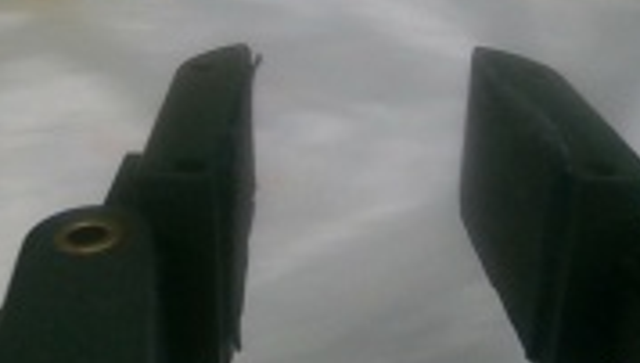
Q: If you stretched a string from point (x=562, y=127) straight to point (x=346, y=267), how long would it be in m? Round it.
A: 0.09 meters.
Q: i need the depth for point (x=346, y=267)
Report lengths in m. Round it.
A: 0.16 meters.
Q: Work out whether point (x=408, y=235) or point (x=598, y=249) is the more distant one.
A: Point (x=408, y=235).
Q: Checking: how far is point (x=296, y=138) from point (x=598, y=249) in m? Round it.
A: 0.11 meters.
